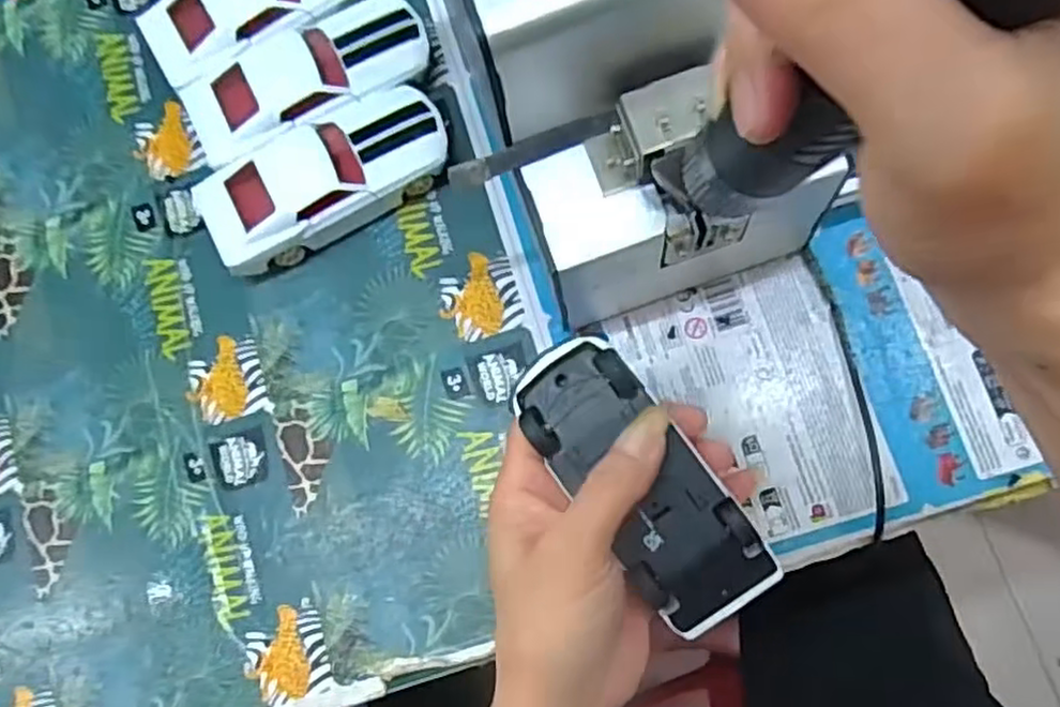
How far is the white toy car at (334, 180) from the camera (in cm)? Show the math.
Endpoints: (211, 241), (441, 113)
Real size ≈ 13.5 cm
Size in pixels = √((441 − 211)² + (241 − 113)²) = 263 px
Focal length ≈ 730 px
Depth = focal length × real size ÷ size in pixels = 730 × 13.5 ÷ 263 = 37.5 cm
